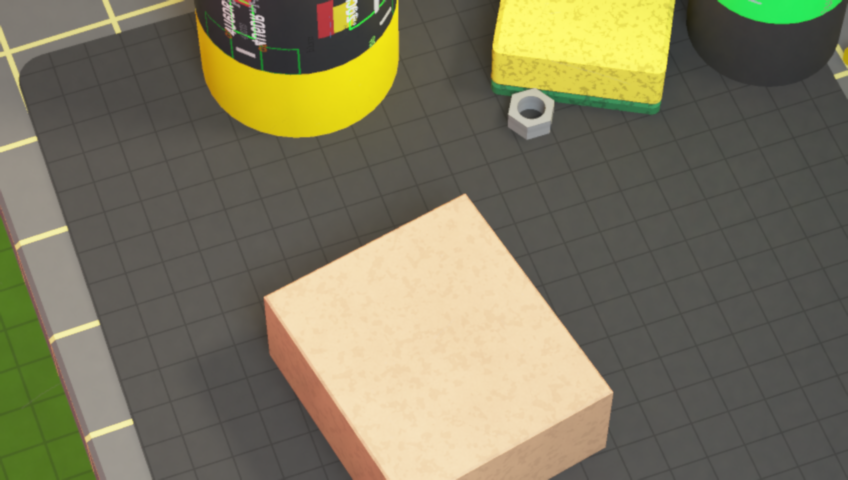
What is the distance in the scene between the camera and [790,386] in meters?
0.86

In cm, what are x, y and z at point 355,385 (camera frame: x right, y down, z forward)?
(-2.3, 4.9, 81.4)

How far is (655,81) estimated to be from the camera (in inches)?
35.62

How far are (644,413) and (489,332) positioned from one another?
0.07 meters

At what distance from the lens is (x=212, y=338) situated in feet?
2.86

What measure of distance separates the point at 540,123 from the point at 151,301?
0.526 ft

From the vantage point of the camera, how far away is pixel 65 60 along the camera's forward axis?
93.7 cm

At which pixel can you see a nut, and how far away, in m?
(535, 103), 0.922 m

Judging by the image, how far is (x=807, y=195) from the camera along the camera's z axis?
2.967 feet

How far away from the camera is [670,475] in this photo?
84.2cm

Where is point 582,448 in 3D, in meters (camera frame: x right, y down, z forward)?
(0.055, 0.072, 0.836)

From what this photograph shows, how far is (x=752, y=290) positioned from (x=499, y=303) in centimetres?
10.7

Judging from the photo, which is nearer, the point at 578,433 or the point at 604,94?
the point at 578,433

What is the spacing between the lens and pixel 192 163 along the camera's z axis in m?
0.91

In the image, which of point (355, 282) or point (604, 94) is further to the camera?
point (604, 94)

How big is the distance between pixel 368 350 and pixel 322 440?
0.05 m

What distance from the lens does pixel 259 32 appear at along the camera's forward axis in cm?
86.5
